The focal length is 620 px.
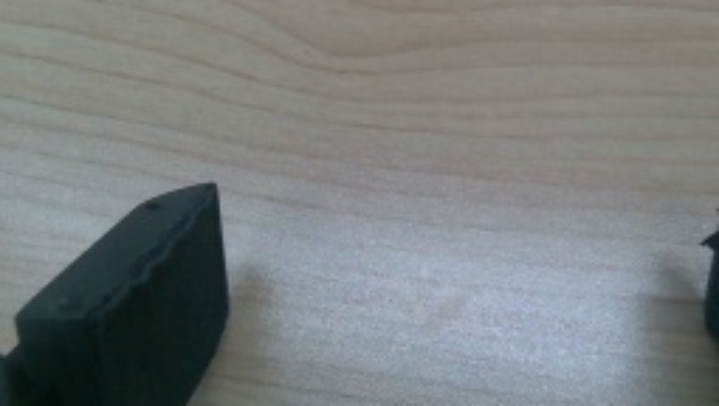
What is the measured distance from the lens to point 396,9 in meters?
0.135

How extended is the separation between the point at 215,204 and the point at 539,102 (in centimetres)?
6.9

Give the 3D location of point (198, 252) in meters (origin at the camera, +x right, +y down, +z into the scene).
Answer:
(-0.021, 0.006, 0.083)

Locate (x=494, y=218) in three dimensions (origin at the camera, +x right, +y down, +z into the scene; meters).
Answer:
(0.025, 0.003, 0.111)

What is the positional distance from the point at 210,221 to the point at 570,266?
0.062m

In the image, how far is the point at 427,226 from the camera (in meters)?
0.112

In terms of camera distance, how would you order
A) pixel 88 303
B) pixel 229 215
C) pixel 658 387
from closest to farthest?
pixel 88 303, pixel 658 387, pixel 229 215

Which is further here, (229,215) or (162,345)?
(229,215)

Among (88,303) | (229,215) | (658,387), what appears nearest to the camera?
(88,303)

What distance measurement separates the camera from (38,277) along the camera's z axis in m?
0.113

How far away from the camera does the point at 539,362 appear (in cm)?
10.0

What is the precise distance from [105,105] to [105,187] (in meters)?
0.019

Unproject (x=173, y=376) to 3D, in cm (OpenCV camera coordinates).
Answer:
(-2.2, 2.1, 7.7)

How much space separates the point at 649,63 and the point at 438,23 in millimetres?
46

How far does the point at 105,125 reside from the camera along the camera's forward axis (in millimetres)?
126

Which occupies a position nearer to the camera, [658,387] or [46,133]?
[658,387]

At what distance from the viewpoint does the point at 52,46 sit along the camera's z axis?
137 mm

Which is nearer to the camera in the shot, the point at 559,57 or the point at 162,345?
the point at 162,345

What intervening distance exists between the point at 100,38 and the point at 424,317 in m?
0.093

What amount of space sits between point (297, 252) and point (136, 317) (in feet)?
0.146

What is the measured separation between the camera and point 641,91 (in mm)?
121

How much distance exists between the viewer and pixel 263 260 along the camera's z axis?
11.1 cm

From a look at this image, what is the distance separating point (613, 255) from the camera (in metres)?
0.106
